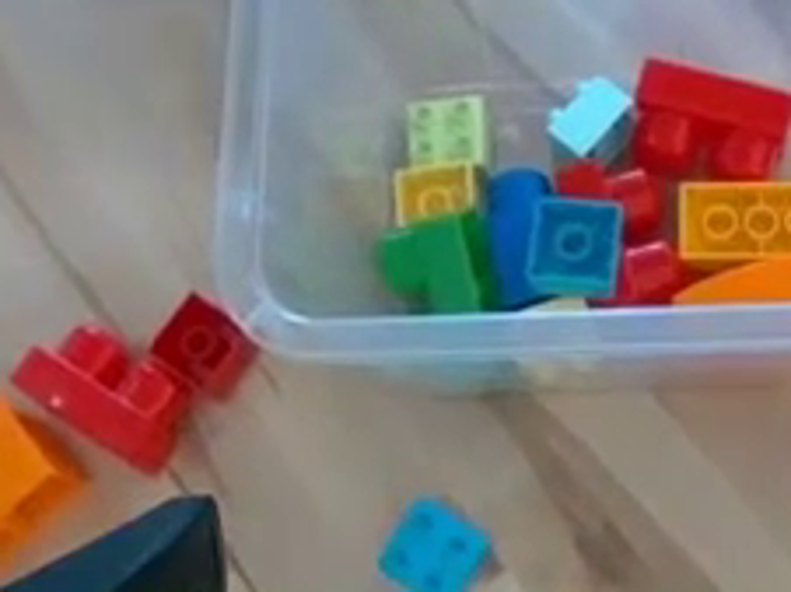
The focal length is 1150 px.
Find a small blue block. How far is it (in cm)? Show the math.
Location: (432, 558)
Edges: (395, 527), (474, 580)
Size in the image = √((474 − 395)² + (580 − 527)²) = 95 px
Actual size ≈ 3.6 cm
Distance from the camera = focal length × actual size ÷ size in the image = 1150 × 3.6 ÷ 95 = 43.6 cm
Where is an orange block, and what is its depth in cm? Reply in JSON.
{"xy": [5, 478], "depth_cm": 44.6}
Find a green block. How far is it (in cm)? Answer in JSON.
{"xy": [449, 120], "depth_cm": 47.7}
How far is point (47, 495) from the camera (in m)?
0.456
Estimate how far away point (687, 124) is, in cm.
46.2
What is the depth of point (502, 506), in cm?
45.5
